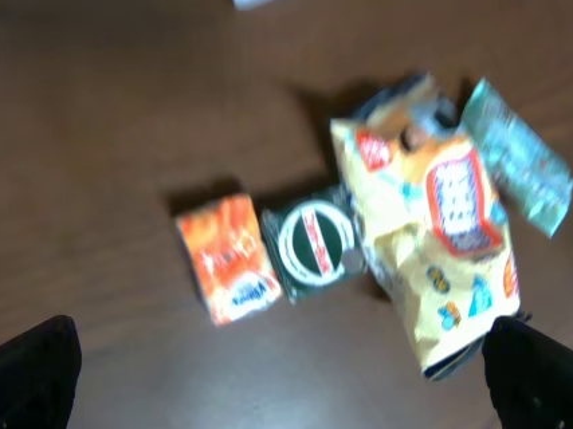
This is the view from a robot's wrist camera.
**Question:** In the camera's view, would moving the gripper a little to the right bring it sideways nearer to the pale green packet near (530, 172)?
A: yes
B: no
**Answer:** A

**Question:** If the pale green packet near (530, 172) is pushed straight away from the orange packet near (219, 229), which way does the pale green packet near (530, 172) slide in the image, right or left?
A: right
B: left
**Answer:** A

